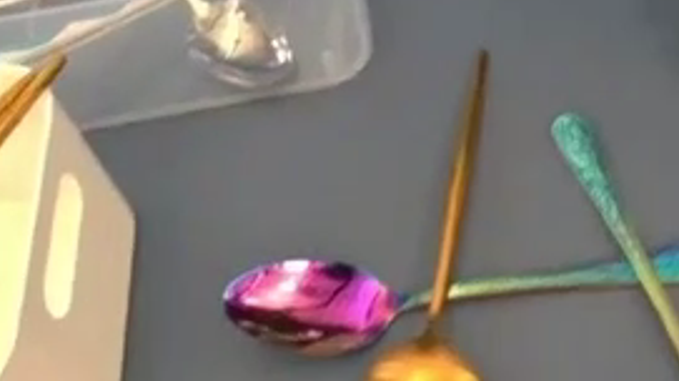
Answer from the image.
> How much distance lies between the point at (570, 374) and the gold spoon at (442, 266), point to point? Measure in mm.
Around 71mm.
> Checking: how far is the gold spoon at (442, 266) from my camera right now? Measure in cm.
34.4cm.
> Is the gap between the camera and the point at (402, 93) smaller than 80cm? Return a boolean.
True
